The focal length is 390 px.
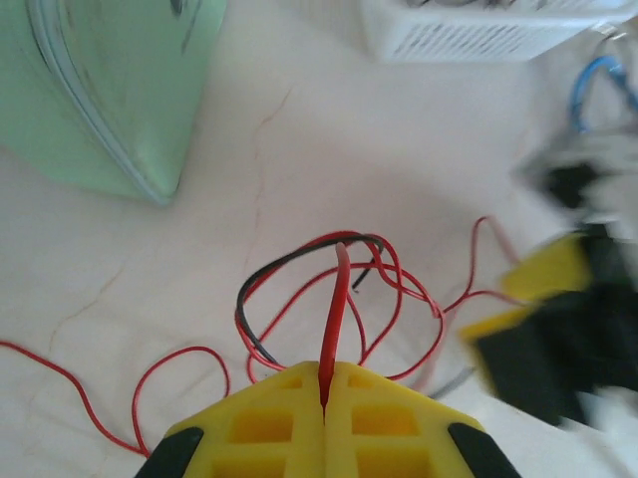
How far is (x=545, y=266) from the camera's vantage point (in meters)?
0.248

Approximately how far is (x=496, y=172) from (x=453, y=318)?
0.160 metres

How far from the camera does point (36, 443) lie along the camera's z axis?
28.8cm

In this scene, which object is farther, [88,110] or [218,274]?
[218,274]

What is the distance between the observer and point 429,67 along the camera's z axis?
0.422 m

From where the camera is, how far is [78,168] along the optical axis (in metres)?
0.261

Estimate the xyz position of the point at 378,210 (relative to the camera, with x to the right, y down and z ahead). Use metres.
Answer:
(0.056, -0.026, 0.373)

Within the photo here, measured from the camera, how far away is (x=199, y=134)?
0.367 m

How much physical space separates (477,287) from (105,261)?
1.086ft

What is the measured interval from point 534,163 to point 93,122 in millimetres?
213

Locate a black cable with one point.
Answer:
(288, 257)

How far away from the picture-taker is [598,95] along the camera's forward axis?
443mm

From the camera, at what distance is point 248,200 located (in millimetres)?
357

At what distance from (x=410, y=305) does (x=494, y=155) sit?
0.608 ft

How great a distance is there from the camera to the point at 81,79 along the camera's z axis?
0.549ft

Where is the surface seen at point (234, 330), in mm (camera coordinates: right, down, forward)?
(-71, 77, 328)

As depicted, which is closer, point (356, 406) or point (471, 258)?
point (356, 406)

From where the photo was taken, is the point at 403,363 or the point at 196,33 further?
the point at 403,363
